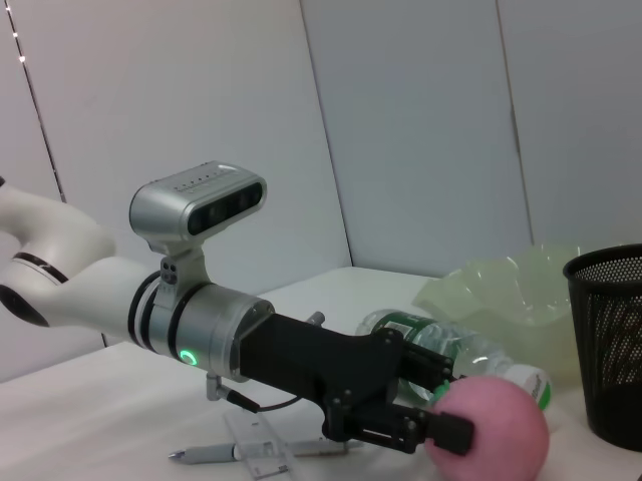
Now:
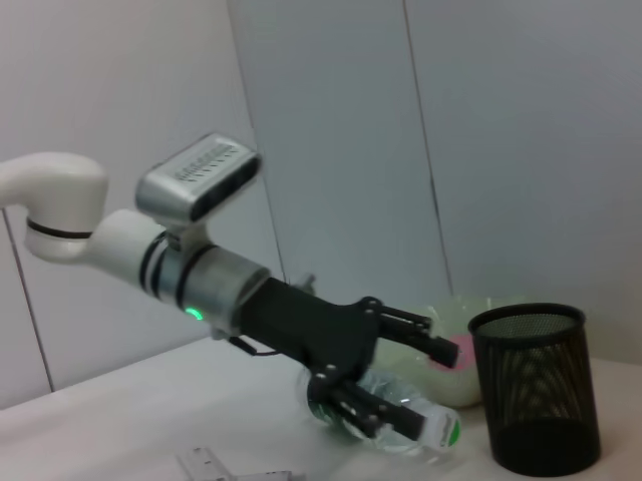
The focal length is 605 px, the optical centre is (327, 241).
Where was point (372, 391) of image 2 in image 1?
[442, 347]
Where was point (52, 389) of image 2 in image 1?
[106, 345]
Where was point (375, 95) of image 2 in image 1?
[444, 17]
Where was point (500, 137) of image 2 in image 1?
[596, 52]
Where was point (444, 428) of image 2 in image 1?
[534, 390]
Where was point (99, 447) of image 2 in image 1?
[146, 404]
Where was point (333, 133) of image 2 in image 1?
[396, 67]
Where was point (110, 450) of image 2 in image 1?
[157, 408]
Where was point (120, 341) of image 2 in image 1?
hidden
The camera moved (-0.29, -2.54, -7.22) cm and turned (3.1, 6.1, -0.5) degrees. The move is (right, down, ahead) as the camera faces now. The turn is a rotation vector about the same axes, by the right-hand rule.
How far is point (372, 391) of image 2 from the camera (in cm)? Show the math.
Match in image 1: (442, 347)
Lens distortion: small
Corrected for the turn = (442, 347) rotated by (-3.1, -6.1, 0.5) degrees = (376, 380)
Parallax in y = 380 - 391 = -11 px
Pixels from centre = 380 - 241 = 139 px
Depth = (focal length × move down - pixels from centre × move ahead) / parallax = (605 × (-2.54) - 139 × (-7.22)) / (-11) = (-1536.7 - (-1003.58)) / (-11) = -533.12 / (-11) = 48.5 cm
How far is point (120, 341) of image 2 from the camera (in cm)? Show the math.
Match in image 1: hidden, so can't triangulate
Estimated depth ≈ 91.6 cm
